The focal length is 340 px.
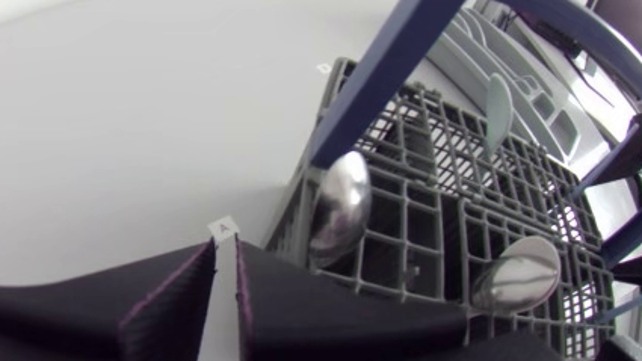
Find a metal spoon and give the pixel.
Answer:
(339,207)

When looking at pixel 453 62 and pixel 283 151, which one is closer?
pixel 283 151

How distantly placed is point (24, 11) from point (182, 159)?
0.34m

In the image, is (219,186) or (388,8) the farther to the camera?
(388,8)

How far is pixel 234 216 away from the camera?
0.773 feet

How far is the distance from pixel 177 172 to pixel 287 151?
94mm

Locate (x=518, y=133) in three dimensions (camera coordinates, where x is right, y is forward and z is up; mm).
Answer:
(277, 413, 57)

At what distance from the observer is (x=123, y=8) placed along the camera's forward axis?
33.6 cm

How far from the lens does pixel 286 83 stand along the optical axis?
13.42 inches

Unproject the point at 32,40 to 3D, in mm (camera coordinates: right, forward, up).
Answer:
(-315, 257, 158)

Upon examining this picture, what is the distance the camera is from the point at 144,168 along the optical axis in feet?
0.75

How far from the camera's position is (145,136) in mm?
245

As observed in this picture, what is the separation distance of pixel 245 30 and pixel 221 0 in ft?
0.27

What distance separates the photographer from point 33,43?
0.839 feet

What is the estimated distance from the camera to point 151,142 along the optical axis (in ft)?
0.80

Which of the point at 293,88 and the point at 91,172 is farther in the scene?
the point at 293,88

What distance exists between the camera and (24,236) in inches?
6.44

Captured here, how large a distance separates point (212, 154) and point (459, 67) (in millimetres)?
375
